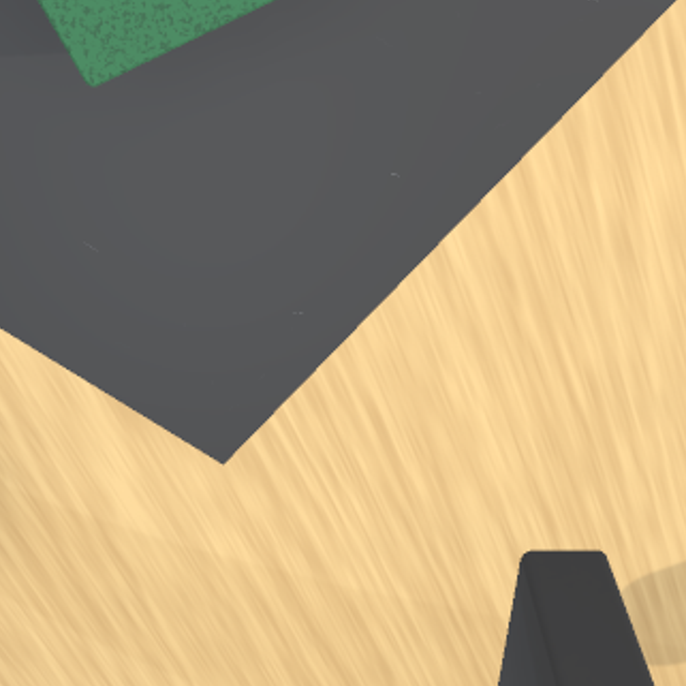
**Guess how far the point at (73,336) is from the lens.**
Around 436 mm.

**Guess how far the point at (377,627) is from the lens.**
Around 534 mm.

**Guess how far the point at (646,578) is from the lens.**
Around 527 mm.

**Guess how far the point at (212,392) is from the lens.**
Around 455 mm.

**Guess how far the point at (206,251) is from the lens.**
Around 420 mm.

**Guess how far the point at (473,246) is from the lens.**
Around 428 mm.

